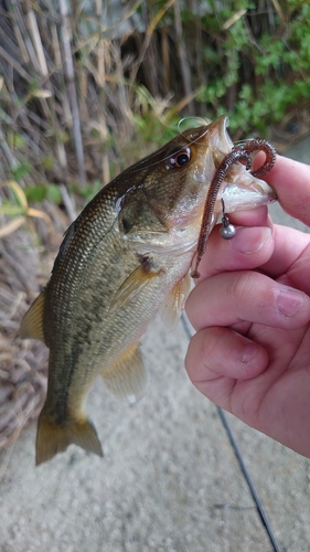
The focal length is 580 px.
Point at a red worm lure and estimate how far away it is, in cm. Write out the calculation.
Position in the image: (217, 181)
Opposite edges: (191, 275), (258, 139)
Size in the image = sqrt((258 - 191)^2 + (275 - 139)^2) = 152 px
Real size: about 5.3 cm
Depth = focal length * real size / size in the image = 580 * 5.3 / 152 = 20.2 cm
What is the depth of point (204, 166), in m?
0.215
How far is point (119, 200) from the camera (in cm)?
23.1
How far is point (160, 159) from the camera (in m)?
0.226
